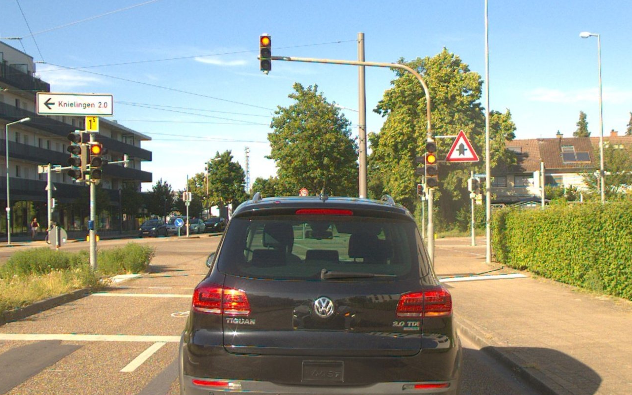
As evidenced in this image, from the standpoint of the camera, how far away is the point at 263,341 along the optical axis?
4677 millimetres

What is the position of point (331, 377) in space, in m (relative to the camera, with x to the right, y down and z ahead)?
(0.09, 1.05, 4.85)

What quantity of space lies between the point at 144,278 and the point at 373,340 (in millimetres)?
16326

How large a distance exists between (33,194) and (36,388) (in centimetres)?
6859

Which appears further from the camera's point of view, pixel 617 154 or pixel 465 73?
pixel 617 154

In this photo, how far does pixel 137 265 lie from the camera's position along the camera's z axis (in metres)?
21.8

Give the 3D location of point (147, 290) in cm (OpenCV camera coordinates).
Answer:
(-351, 186, 1667)

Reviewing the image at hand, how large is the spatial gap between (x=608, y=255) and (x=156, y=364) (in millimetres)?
8881

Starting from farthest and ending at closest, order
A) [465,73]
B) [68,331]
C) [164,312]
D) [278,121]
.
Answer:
1. [278,121]
2. [465,73]
3. [164,312]
4. [68,331]

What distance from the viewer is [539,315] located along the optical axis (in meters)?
11.5

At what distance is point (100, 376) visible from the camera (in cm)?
769

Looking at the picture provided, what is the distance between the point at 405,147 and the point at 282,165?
20.0 metres

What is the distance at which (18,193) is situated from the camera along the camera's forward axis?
68731 millimetres

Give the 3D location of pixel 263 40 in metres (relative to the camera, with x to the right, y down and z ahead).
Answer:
(-1.27, -3.61, 19.35)

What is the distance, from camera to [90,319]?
39.2 feet

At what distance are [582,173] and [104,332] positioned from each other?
5873cm

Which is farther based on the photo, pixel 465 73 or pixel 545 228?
pixel 465 73

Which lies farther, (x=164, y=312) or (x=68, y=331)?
(x=164, y=312)

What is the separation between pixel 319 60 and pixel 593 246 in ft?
27.0

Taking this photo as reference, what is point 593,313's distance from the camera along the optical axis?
1155cm

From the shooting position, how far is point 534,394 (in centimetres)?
699

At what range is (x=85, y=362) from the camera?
8.44 metres

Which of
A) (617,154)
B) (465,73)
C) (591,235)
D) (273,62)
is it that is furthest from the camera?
(617,154)
